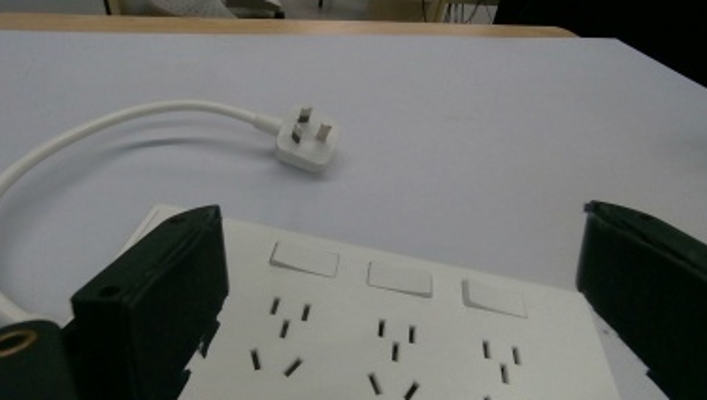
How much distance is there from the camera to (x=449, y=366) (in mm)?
159

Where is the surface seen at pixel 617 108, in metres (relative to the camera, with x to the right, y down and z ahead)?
(0.284, -0.098, 0.433)

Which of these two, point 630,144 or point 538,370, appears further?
point 630,144

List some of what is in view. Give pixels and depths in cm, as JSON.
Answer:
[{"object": "strip", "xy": [393, 348], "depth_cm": 16.1}]

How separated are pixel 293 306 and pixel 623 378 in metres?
0.163

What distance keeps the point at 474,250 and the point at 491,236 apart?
0.74 inches

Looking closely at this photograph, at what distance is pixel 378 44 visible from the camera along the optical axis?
454 millimetres

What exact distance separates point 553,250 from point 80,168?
29.1 centimetres

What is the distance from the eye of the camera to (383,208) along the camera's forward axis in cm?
25.8

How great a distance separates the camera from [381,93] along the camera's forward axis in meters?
0.371

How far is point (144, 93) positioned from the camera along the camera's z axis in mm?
308

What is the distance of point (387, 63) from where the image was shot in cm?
42.1

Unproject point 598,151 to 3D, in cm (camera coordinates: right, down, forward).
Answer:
(21.6, -4.2, 35.6)

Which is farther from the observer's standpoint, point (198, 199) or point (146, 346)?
point (198, 199)

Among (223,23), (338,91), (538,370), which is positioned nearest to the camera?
(538,370)

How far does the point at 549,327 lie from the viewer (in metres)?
0.180

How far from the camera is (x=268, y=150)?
28.3 cm

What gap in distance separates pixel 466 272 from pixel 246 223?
0.355 ft
